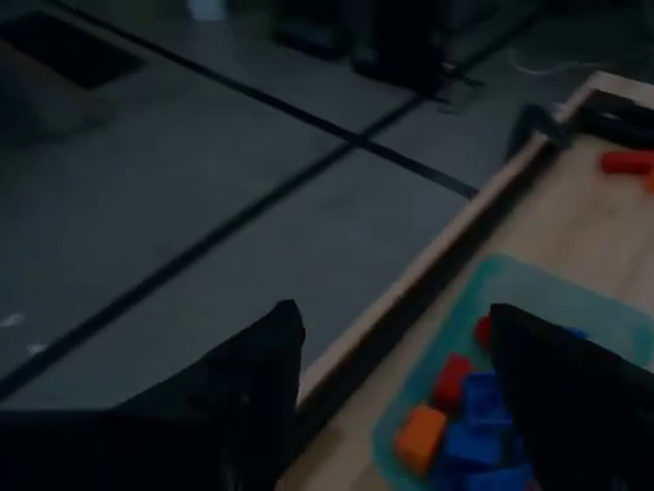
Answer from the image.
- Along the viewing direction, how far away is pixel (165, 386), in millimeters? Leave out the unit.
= 66
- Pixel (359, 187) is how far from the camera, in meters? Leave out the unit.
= 1.837
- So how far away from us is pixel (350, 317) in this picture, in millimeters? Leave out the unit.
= 1388
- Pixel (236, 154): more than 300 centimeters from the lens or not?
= No.
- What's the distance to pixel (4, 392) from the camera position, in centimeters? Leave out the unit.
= 132.3
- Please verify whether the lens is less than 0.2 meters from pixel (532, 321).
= Yes.
